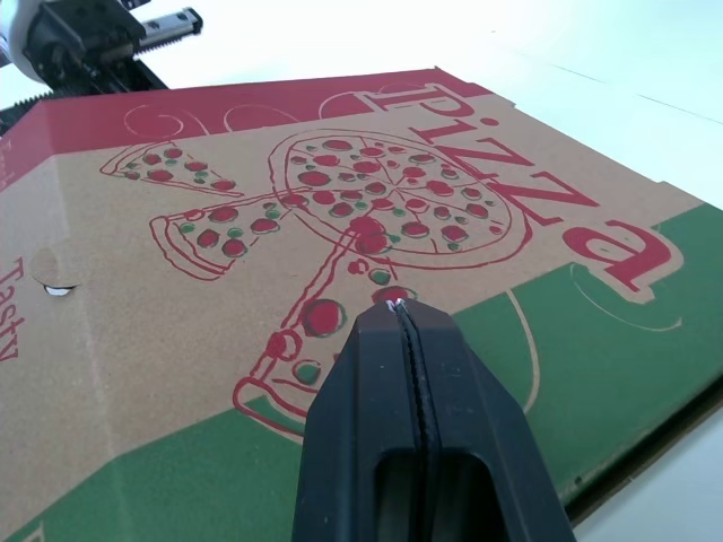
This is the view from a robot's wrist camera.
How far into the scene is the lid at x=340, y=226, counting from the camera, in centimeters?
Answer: ~14.9 cm.
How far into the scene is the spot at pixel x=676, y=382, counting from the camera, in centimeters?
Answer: ~11.4 cm.
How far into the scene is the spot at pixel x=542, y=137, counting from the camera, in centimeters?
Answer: ~21.4 cm.
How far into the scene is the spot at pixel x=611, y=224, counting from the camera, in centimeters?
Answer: ~16.5 cm.
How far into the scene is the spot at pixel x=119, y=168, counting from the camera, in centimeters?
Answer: ~15.8 cm.
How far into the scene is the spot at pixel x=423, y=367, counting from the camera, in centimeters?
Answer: ~7.1 cm.
